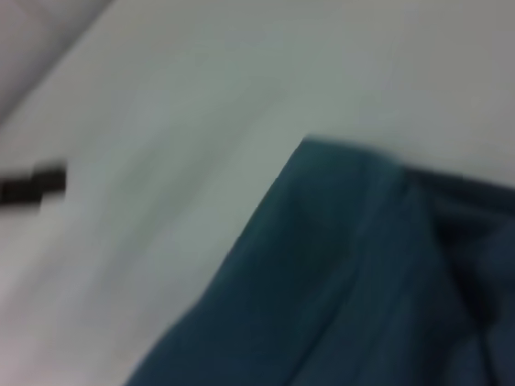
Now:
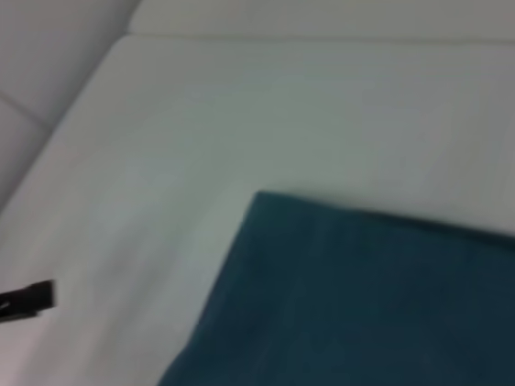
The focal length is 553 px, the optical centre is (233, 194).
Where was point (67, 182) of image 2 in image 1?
[93, 100]
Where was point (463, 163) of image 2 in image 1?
out of view
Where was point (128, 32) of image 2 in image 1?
out of view
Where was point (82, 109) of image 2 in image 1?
[118, 20]
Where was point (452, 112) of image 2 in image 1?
out of view
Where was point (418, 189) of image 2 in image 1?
out of view
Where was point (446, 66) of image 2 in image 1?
out of view
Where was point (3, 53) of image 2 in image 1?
out of view
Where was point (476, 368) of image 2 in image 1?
out of view
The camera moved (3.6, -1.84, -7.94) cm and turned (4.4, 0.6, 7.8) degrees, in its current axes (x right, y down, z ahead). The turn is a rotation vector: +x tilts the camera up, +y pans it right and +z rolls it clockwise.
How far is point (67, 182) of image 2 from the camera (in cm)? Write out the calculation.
In image 1: (93, 100)
Lens distortion: small
With the camera's turn undone = (93, 100) rotated by (-4.4, -0.6, -7.8) degrees = (80, 163)
Shift in y = 163 - 182 = -19 px
Pixels from centre = 163 - 194 = -31 px
Depth = (focal length · move down - pixels from centre · move ahead) / shift = (553 · (-1.84) - (-31) · (-7.94)) / (-19) = (-1017.52 - 246.14) / (-19) = -1263.66 / (-19) = 66.5 cm
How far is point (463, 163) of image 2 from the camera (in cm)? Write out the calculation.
In image 1: out of view, so can't triangulate
Estimated depth ≈ 36.7 cm
